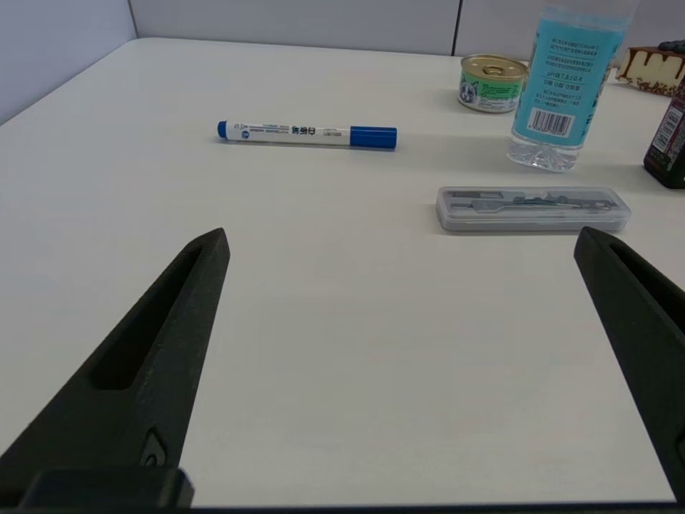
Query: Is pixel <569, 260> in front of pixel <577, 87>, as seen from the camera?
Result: Yes.
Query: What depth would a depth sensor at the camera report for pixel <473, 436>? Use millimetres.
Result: The distance between the lens and pixel <473, 436> is 184 millimeters.
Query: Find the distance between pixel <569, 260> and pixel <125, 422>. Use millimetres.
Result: The segment joining pixel <569, 260> and pixel <125, 422> has a length of 266 millimeters.
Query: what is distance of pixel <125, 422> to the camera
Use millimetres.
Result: The camera is separated from pixel <125, 422> by 68 millimeters.
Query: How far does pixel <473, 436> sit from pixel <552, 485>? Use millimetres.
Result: The estimated distance from pixel <473, 436> to pixel <552, 485> is 34 millimeters.
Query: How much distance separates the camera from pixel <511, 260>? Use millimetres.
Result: The camera sees pixel <511, 260> at a depth of 271 millimeters.
